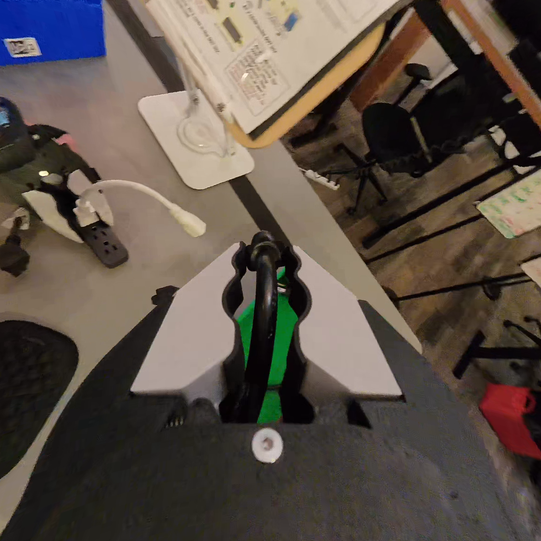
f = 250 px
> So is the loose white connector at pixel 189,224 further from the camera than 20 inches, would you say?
no
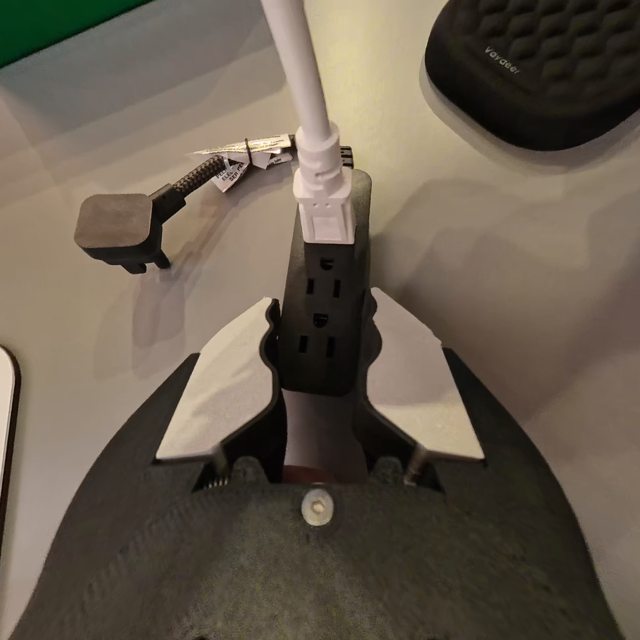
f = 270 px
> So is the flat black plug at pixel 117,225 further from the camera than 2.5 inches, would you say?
yes
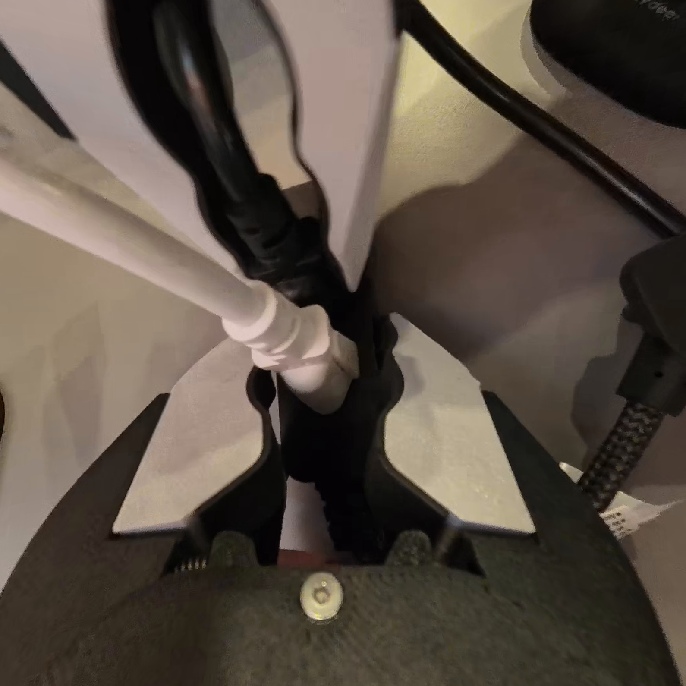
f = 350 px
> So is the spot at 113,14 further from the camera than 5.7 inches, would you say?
no
